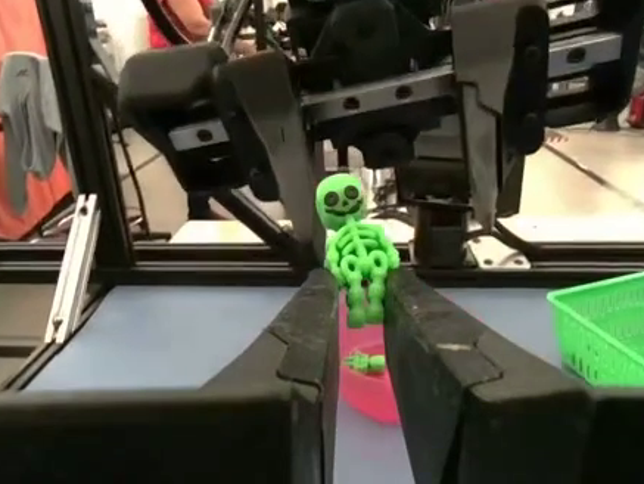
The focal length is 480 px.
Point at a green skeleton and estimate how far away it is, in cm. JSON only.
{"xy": [361, 250], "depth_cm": 10.3}
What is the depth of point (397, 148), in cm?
20.4
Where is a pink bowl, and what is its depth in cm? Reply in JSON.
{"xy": [367, 394], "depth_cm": 32.3}
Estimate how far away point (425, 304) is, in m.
0.08
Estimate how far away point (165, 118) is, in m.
0.19
